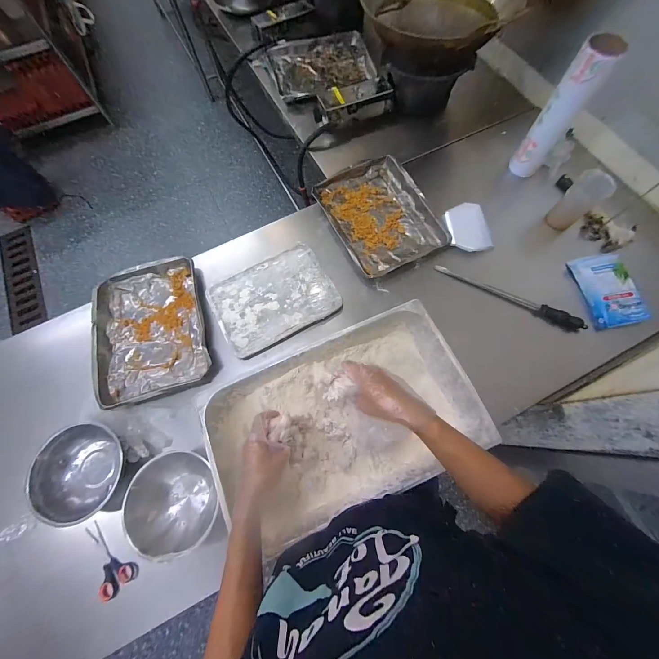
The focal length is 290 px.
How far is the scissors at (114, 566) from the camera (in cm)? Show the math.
Edges: (85, 527), (133, 581)
Real span across the view ≈ 15.5 cm
Span in the image = √((133 − 85)² + (581 − 527)²) = 72 px
Distance from the camera = focal length × real span / span in the image = 290 × 15.5 / 72 = 62.4 cm
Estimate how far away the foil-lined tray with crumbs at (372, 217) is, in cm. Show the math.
Edges: (351, 167), (410, 263)
Real span across the view ≈ 34.0 cm
Span in the image = √((410 − 351)² + (263 − 167)²) = 113 px
Distance from the camera = focal length × real span / span in the image = 290 × 34.0 / 113 = 87.3 cm
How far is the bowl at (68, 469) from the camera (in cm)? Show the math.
Edges: (75, 425), (74, 525)
Real span across the view ≈ 22.9 cm
Span in the image = √((75 − 74)² + (525 − 425)²) = 100 px
Distance from the camera = focal length × real span / span in the image = 290 × 22.9 / 100 = 66.4 cm
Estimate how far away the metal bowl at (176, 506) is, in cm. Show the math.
Edges: (170, 451), (170, 560)
Real span across the view ≈ 23.3 cm
Span in the image = 560 − 451 = 109 px
Distance from the camera = focal length × real span / span in the image = 290 × 23.3 / 109 = 62.0 cm
